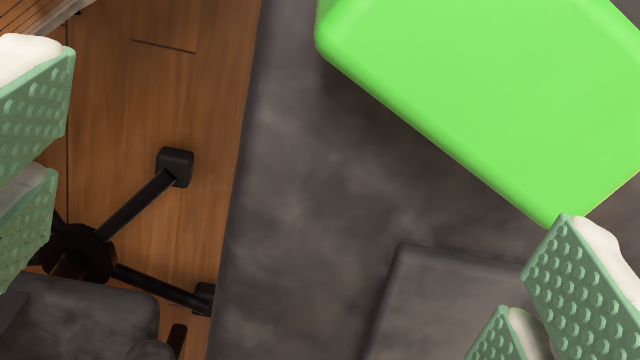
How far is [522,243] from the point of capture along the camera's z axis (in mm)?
363

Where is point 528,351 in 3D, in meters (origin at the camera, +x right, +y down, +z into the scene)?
(0.049, 0.040, 0.132)

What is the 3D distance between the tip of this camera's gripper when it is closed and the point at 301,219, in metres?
0.22

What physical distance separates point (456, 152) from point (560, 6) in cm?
6.4

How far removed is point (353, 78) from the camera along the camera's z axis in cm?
21.2

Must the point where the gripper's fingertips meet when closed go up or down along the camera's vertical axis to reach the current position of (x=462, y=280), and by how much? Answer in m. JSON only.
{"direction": "down", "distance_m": 0.052}

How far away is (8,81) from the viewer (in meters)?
0.10

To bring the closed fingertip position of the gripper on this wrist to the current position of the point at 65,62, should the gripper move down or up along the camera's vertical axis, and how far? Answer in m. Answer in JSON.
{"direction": "up", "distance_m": 0.034}

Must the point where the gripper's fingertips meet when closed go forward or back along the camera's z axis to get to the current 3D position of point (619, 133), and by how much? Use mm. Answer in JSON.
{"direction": "forward", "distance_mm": 81}

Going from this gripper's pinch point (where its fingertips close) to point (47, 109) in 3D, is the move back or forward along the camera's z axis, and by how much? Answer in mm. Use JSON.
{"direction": "back", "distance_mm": 24}

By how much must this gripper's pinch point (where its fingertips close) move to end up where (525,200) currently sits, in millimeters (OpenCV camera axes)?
(90, -2, 97)

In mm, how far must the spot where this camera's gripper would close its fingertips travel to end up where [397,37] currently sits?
95

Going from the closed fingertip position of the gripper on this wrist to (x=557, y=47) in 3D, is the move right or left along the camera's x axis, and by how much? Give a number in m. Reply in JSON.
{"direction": "right", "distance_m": 0.090}

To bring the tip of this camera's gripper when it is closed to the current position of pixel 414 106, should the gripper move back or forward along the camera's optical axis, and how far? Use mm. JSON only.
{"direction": "forward", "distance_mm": 77}

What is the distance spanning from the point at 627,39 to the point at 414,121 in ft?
0.26

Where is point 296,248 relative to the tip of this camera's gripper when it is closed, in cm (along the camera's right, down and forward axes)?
(-1.0, 3.4, 23.3)

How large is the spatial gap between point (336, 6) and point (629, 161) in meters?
0.13

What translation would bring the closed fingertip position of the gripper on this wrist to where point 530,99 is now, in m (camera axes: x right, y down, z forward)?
(0.083, -0.041, 0.075)

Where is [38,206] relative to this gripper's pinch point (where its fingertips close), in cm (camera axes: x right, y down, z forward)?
(-5.6, -0.5, -1.3)

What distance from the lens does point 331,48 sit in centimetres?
20.4
